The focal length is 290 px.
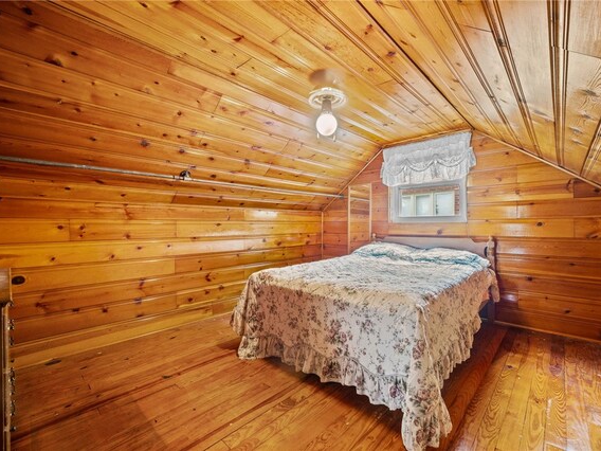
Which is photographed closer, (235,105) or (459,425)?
(459,425)

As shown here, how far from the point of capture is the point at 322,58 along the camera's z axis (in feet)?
5.79

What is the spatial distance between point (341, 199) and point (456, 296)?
2.72 metres

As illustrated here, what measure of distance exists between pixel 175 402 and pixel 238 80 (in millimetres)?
2172

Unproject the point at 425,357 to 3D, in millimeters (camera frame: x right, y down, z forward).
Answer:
(636, 665, 1435)

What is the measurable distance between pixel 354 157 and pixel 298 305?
2.39 metres

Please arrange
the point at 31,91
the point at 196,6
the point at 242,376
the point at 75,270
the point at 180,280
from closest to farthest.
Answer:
1. the point at 196,6
2. the point at 31,91
3. the point at 242,376
4. the point at 75,270
5. the point at 180,280

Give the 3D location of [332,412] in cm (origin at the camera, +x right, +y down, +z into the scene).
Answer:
(20, 111, 173)

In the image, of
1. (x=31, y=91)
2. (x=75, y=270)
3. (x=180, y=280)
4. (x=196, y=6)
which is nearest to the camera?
(x=196, y=6)

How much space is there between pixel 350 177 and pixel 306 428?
3.30m

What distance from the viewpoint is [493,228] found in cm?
308

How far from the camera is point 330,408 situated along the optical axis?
177 centimetres

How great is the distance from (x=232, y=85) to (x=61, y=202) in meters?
1.69

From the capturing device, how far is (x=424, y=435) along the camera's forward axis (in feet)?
4.53

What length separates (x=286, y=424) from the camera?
5.40ft

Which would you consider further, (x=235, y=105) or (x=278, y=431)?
(x=235, y=105)

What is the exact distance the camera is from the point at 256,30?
1562 millimetres

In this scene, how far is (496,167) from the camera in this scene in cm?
305

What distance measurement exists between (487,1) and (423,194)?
303 centimetres

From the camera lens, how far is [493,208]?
121 inches

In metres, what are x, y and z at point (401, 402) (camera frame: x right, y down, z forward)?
(0.56, 0.98, 1.57)

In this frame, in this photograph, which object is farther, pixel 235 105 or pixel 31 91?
pixel 235 105

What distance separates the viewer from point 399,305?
5.28 feet
